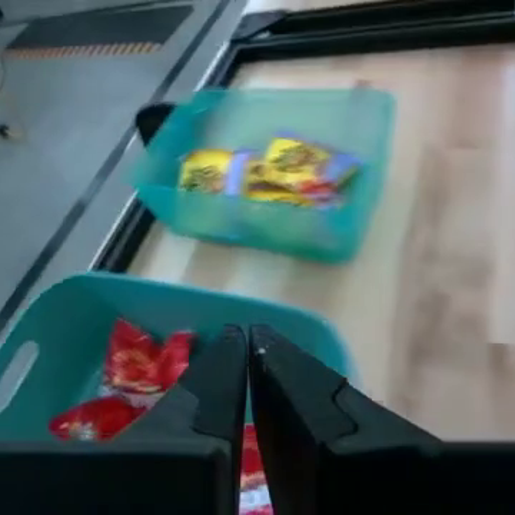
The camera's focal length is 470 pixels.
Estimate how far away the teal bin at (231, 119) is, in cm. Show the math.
Physical size ≈ 13.4 cm
Opposite edges: (246, 245), (275, 90)
Size in the image = √((275 − 246)² + (245 − 90)²) = 158 px
Depth = focal length × physical size / size in the image = 470 × 13.4 / 158 = 39.9 cm
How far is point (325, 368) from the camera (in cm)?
8.0
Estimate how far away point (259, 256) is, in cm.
36.8
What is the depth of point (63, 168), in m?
2.175
